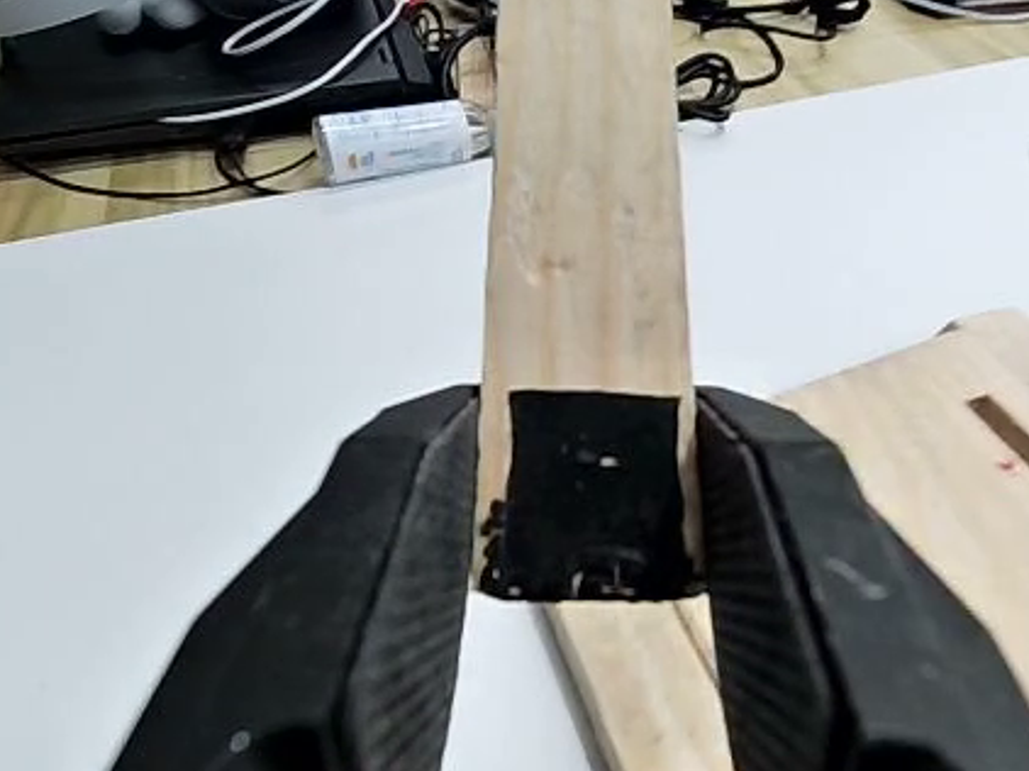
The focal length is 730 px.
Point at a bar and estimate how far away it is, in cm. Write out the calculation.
Position in the image: (591, 147)
Opposite edges: (494, 193), (682, 188)
Span in the image = √((682 − 494)² + (193 − 188)²) = 188 px
Actual span ≈ 2.8 cm
Distance from the camera = focal length × actual span / span in the image = 730 × 2.8 / 188 = 10.9 cm
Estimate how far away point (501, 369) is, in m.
0.102
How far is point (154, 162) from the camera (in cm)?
44.6
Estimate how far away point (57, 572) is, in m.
0.265
